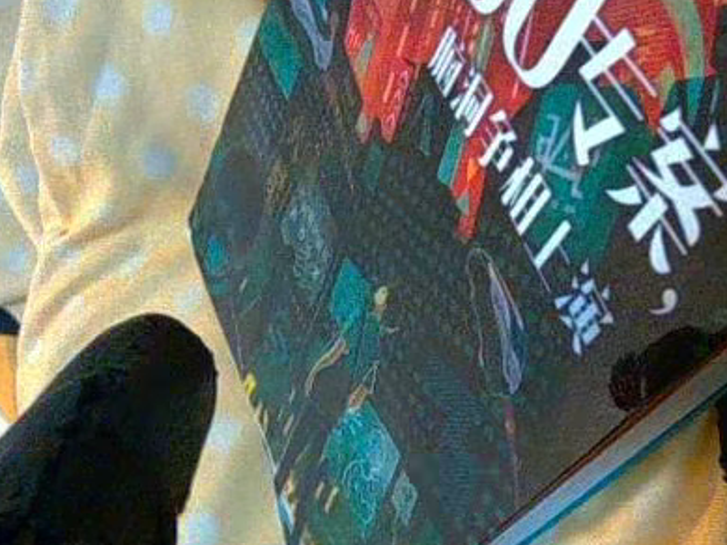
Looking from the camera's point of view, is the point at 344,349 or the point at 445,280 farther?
the point at 344,349

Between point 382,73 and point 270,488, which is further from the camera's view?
point 270,488

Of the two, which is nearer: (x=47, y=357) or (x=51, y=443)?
(x=51, y=443)

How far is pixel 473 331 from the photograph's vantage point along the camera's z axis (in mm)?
105

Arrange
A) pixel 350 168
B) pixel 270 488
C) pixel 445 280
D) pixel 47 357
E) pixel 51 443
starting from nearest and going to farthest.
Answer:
pixel 51 443, pixel 445 280, pixel 350 168, pixel 270 488, pixel 47 357

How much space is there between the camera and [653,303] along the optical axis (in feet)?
0.250

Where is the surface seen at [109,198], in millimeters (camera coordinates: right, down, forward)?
(-72, -21, 221)

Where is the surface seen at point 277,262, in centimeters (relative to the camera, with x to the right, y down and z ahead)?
(-1.9, -0.2, 17.4)

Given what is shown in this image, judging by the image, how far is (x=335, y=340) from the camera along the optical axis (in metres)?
0.148

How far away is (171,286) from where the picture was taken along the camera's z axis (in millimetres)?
222

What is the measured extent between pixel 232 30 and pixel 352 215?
0.326 feet

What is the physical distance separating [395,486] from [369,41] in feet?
0.256

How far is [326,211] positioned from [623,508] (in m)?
0.080

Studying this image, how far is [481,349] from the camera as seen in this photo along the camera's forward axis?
10.4 cm

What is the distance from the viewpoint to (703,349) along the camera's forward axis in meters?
0.072

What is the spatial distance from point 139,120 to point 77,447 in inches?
6.21

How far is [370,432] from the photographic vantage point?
13.5 cm

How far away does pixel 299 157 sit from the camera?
0.529ft

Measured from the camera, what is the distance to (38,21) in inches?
8.65

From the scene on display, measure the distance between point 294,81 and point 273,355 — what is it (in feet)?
0.203

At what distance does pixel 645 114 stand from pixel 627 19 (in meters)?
0.012

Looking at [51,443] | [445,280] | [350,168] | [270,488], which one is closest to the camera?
[51,443]

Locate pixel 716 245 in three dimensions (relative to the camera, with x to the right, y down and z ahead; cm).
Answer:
(3.4, -0.3, 7.0)
